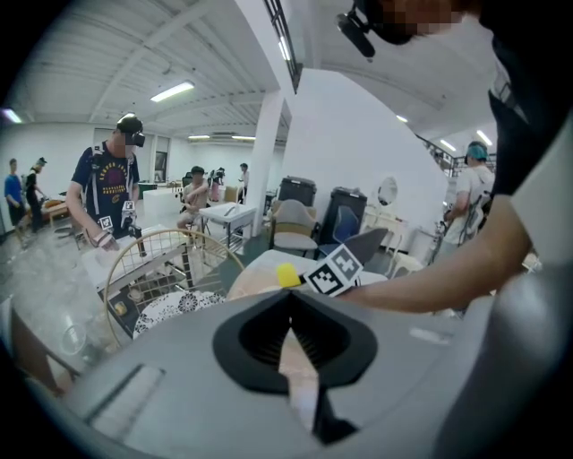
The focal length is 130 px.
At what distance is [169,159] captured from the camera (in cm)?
401.3

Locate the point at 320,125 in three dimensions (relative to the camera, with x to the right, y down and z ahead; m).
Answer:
(0.656, -1.919, 2.290)

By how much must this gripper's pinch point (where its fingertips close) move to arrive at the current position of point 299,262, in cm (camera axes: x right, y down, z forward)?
(4.6, 12.7, 49.5)

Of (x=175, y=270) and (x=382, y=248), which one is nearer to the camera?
(x=175, y=270)

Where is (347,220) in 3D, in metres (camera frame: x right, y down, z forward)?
(0.776, -0.038, 1.655)

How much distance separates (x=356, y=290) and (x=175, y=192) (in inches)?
171.53

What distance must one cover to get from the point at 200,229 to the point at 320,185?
2.216 m

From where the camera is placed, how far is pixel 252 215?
1.960 m

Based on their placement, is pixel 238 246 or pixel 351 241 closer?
pixel 351 241

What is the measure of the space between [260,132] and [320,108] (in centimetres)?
152.2

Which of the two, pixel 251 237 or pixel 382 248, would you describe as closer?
pixel 251 237

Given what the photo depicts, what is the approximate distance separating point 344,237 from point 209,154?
5990mm

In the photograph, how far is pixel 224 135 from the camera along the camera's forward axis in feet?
13.146

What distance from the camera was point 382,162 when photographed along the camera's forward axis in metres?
2.267

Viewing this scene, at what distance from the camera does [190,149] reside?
466.2 cm

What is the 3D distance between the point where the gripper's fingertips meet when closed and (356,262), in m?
0.192

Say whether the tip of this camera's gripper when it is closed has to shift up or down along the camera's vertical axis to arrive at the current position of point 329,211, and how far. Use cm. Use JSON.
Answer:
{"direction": "up", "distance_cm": 24.1}

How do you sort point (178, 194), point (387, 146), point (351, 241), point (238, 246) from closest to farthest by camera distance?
point (351, 241) → point (238, 246) → point (387, 146) → point (178, 194)

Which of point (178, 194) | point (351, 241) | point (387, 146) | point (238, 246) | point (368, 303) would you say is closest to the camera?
point (368, 303)

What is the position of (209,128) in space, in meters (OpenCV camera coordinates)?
(-2.703, -3.247, 3.688)

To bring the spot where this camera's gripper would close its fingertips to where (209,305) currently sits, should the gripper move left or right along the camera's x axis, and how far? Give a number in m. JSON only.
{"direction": "left", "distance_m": 0.332}

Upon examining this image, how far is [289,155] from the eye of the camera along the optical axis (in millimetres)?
2561

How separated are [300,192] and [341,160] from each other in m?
1.240

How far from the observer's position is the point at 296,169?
261.0 cm

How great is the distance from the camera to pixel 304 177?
8.609 ft

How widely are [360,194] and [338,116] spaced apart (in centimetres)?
173.6

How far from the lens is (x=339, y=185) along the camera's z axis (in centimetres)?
254.6
